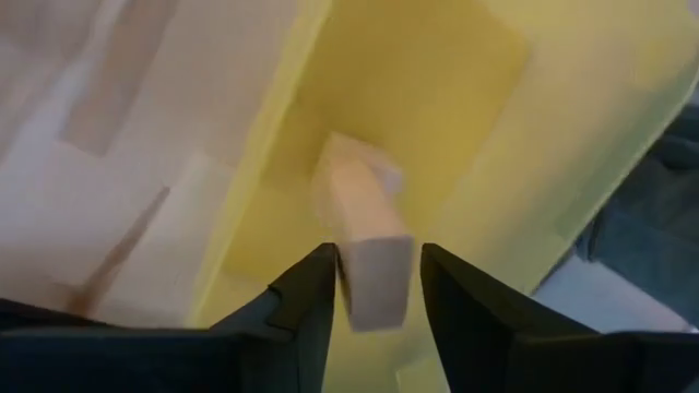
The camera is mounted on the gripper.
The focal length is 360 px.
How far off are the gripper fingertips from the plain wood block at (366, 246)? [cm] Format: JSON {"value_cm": 2.1}
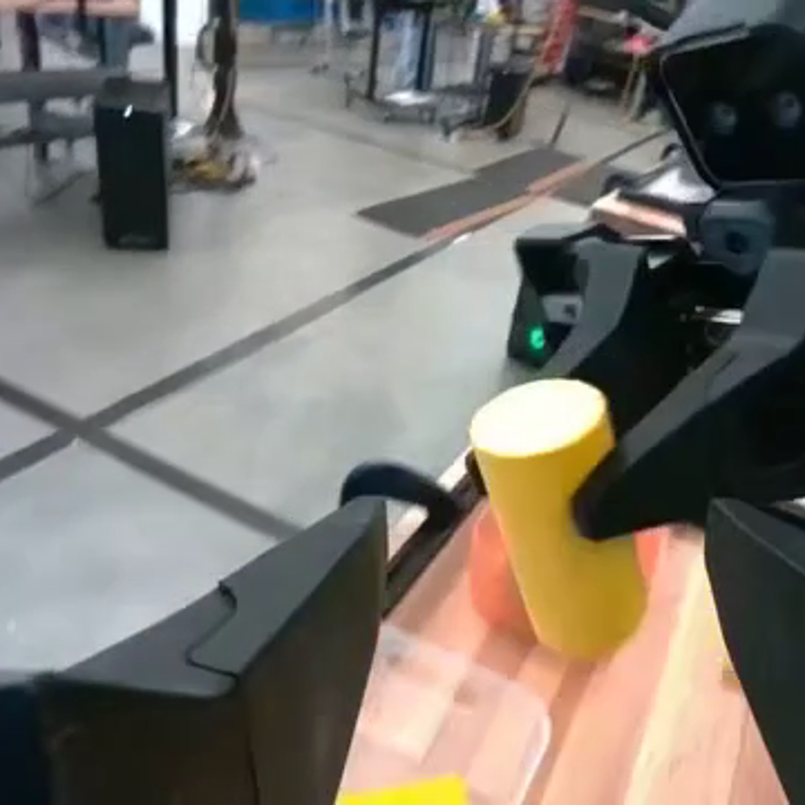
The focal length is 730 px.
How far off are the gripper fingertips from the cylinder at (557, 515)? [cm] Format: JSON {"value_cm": 4.7}
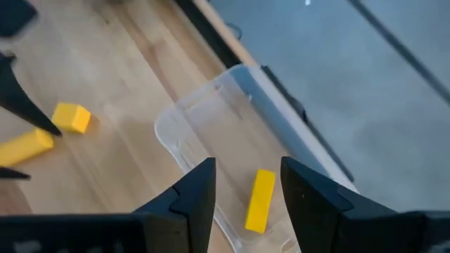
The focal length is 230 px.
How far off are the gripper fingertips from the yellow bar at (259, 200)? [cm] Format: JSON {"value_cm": 19.6}
